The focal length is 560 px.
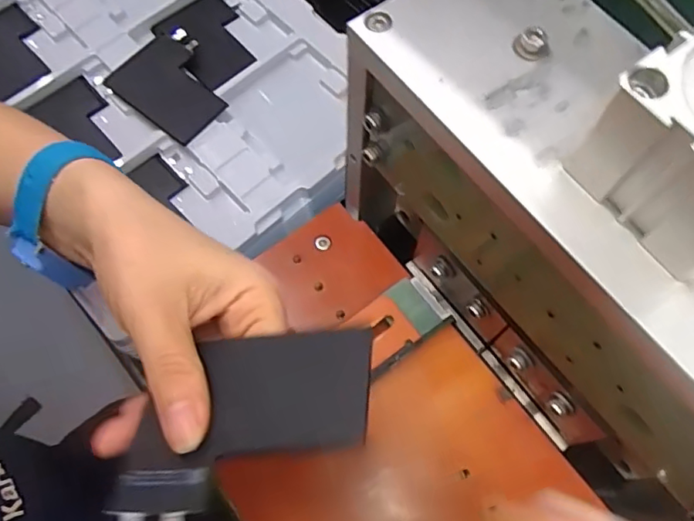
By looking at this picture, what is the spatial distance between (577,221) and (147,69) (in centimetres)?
37.4

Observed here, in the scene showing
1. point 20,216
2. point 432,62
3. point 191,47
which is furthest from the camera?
point 191,47

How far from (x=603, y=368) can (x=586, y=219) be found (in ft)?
0.19

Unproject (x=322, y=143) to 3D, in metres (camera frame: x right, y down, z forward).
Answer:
(-0.018, -0.085, 0.409)

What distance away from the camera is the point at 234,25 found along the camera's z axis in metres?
0.47

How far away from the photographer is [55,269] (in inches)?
11.08

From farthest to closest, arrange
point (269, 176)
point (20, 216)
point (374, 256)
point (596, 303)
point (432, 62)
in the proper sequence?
1. point (269, 176)
2. point (374, 256)
3. point (20, 216)
4. point (432, 62)
5. point (596, 303)

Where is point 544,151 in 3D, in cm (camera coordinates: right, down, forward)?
(6.4, -3.5, 18.1)

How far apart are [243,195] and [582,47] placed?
25.5 cm

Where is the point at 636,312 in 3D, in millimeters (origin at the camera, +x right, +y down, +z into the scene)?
(85, 15, 163)

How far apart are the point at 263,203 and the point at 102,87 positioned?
0.578 feet

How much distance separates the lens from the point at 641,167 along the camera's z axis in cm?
15.2

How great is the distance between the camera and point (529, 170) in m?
0.18

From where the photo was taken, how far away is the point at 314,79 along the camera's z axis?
440 millimetres

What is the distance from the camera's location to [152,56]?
44.7cm

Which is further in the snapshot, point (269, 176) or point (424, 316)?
point (269, 176)

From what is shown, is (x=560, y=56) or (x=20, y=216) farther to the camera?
(x=20, y=216)

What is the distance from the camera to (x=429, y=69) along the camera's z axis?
0.19m

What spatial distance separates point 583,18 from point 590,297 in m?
0.10

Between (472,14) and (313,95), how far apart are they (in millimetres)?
242

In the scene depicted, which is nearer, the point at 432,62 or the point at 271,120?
the point at 432,62

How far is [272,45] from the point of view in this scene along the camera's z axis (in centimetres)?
45.8

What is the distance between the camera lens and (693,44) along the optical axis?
14.6cm
